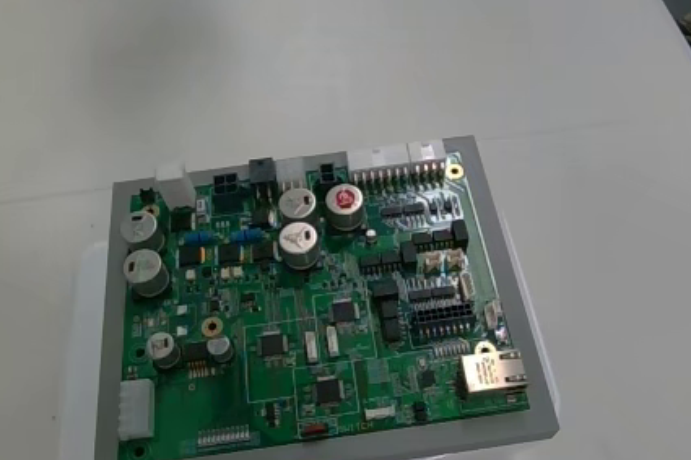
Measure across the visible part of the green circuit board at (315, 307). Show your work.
True span: about 16.9 cm
Edge pixels: (125, 326), (497, 289)
Apparent span = sqrt((497 - 125)^2 + (326 - 289)^2) = 374 px
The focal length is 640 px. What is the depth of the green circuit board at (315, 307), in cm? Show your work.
Depth = focal length * true span / apparent span = 640 * 16.9 / 374 = 28.9 cm
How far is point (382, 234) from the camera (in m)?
0.306
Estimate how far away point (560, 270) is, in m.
0.456
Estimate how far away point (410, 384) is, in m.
0.271
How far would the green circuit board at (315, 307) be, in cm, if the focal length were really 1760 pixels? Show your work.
Depth = focal length * true span / apparent span = 1760 * 16.9 / 374 = 79.5 cm
